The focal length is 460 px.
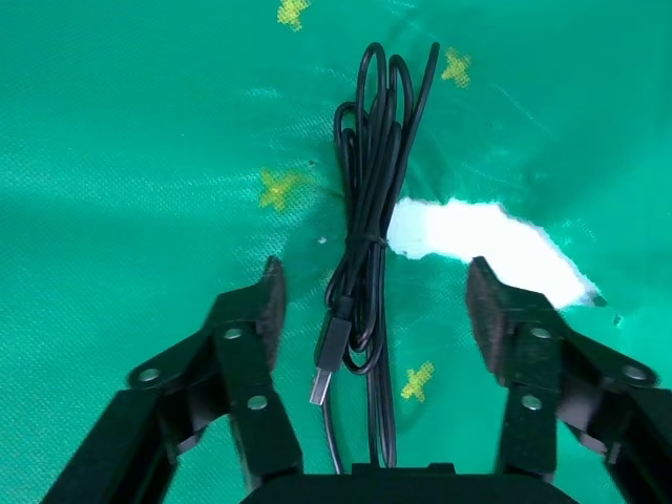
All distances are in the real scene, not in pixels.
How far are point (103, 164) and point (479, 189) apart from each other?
0.149 meters

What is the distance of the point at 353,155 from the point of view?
178 mm

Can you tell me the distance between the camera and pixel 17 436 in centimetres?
16.4

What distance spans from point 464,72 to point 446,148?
32 mm

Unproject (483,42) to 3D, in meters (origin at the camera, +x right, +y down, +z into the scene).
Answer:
(0.062, -0.088, 0.191)

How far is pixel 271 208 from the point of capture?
0.584 feet

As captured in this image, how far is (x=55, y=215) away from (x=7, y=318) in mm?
40

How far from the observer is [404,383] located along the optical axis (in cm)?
19.4

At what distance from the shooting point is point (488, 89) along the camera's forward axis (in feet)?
0.634

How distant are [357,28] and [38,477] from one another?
206 mm

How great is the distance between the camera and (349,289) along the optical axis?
0.165m

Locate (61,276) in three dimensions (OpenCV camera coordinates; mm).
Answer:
(-98, 9, 165)

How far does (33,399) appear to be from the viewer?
165 millimetres

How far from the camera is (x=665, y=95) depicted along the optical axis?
0.206 metres

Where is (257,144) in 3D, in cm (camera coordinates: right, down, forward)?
(-3.0, -4.1, 17.6)

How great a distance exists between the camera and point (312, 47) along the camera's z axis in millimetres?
179

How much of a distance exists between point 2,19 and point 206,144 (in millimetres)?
79
